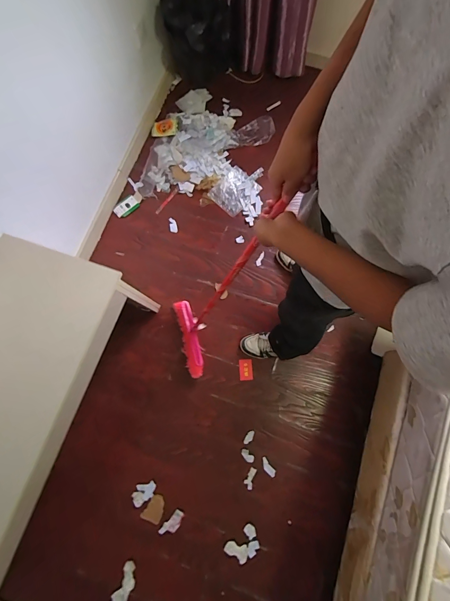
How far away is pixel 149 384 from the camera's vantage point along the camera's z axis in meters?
1.318

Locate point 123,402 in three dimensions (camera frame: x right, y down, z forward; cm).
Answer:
(-41.1, 41.4, 130.0)

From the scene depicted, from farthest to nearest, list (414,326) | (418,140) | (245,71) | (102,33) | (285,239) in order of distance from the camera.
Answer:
1. (245,71)
2. (102,33)
3. (285,239)
4. (414,326)
5. (418,140)

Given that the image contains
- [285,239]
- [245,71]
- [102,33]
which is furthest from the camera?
[245,71]

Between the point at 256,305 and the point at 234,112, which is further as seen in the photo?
the point at 234,112

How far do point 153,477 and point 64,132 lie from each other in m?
1.456

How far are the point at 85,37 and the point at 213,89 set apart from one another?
649 millimetres

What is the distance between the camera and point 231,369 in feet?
4.343

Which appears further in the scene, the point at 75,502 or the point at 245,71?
the point at 245,71

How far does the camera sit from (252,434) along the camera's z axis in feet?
4.203

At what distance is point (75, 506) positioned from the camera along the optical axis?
1232 millimetres

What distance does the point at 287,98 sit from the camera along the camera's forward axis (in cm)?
150.2

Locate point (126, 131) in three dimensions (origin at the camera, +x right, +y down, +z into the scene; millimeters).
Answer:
(-475, -822, 1469)

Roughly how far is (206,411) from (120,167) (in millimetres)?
1184

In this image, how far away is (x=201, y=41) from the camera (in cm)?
116.9

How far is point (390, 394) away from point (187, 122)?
152.6 centimetres

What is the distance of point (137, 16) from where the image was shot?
4.072 ft

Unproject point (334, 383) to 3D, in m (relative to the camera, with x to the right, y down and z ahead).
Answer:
(0.462, 0.346, 1.283)

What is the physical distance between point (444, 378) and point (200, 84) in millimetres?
1788

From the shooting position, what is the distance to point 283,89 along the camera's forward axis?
4.945 feet

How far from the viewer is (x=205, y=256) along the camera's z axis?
1.411 m

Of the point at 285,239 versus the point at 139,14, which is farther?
the point at 139,14

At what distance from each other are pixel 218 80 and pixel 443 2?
1.691 meters
